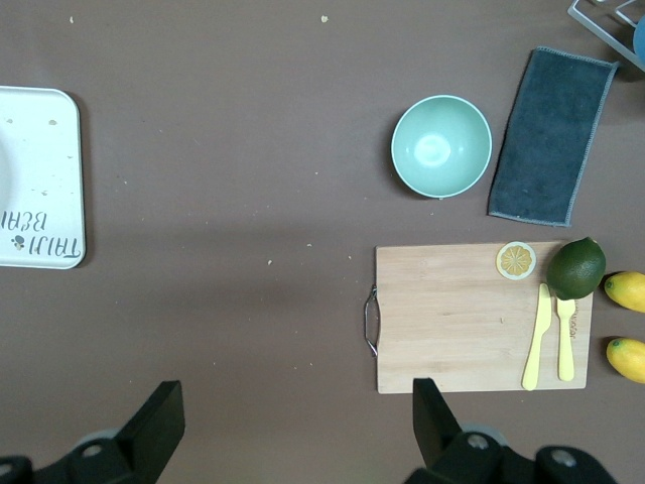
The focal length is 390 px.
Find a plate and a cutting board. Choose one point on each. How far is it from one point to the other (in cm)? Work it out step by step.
Plate: at (41, 175), depth ≈ 57.9 cm
Cutting board: at (458, 322), depth ≈ 59.2 cm
Gap across the image ≈ 66.5 cm
Depth gap = 59.2 - 57.9 = 1.3 cm
Straight-line distance = √(gap across the image² + depth gap²) = √(66.5² + 1.3²) = 66.5 cm
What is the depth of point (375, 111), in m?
0.556
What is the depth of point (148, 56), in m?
0.550
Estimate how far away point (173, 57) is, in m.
0.550
